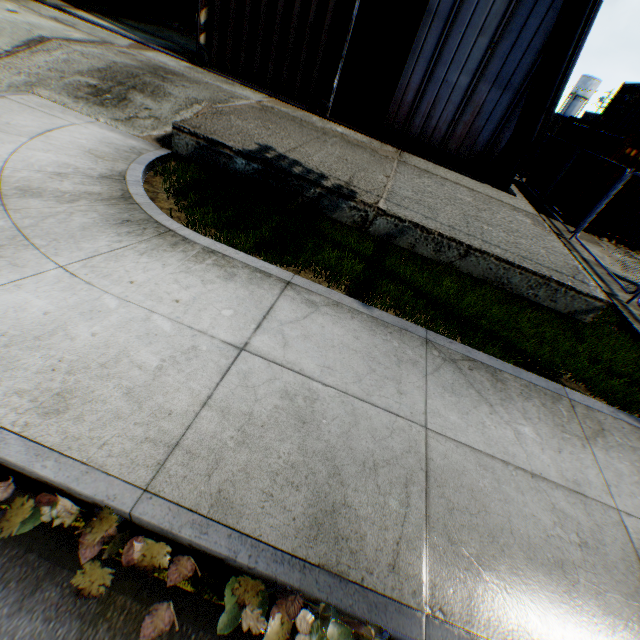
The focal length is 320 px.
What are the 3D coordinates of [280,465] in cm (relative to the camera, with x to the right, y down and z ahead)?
(-29, 106, 233)

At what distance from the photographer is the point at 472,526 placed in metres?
2.42

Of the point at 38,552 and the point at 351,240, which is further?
the point at 351,240

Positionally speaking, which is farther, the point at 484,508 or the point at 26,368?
the point at 484,508

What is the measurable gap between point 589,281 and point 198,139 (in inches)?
301

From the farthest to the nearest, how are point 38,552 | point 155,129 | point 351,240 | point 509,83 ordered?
point 509,83 > point 155,129 > point 351,240 > point 38,552

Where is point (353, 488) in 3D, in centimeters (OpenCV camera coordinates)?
(25, 125, 237)

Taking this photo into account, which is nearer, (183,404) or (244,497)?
(244,497)

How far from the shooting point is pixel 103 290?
10.0 ft

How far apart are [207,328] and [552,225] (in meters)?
12.4

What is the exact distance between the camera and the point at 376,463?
2.57 meters

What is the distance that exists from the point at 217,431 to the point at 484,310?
14.2 ft

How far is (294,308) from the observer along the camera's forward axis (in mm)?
3688

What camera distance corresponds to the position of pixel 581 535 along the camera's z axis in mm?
2631

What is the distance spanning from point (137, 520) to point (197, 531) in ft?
1.24

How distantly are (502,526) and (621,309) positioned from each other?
692cm

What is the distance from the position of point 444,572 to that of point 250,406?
5.81 ft

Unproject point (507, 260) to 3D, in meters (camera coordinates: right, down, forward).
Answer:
(3.25, -1.03, 5.54)

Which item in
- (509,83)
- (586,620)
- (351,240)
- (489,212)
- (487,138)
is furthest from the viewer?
(487,138)

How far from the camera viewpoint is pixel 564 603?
2.21 metres

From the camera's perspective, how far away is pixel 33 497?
196cm

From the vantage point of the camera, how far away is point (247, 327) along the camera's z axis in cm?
325

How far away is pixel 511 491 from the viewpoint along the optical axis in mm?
2744
